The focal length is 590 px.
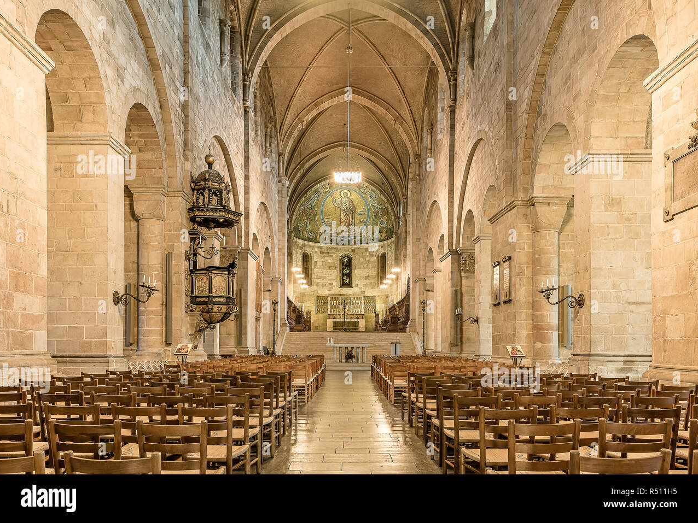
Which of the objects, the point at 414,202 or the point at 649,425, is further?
the point at 414,202

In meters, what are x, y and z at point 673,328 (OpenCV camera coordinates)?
(3.66, 0.76, 6.70)

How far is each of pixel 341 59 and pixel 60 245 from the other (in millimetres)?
19221

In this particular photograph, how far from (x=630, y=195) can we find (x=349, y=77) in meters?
19.5

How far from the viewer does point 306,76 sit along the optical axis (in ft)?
88.0

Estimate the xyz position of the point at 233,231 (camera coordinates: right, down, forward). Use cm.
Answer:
(-392, -102, 2008)

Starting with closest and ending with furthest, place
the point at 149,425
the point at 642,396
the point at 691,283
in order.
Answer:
the point at 149,425, the point at 642,396, the point at 691,283

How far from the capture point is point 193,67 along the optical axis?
48.4ft

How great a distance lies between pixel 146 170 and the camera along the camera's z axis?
13039 mm

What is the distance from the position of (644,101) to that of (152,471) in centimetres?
964

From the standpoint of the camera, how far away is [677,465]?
442cm

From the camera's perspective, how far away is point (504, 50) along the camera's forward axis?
14.2 m

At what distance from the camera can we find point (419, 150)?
28313 mm

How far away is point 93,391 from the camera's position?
600cm

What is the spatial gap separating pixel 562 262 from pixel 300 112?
1839 centimetres

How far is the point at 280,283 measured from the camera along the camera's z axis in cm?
3050

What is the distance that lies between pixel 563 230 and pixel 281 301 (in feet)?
63.3

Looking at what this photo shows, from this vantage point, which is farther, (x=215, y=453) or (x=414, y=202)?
(x=414, y=202)

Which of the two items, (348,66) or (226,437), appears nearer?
(226,437)

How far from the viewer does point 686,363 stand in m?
6.44

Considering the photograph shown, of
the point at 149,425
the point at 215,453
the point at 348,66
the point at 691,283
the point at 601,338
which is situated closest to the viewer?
the point at 149,425

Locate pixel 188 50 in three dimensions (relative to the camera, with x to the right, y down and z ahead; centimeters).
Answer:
(-389, -512, 1437)
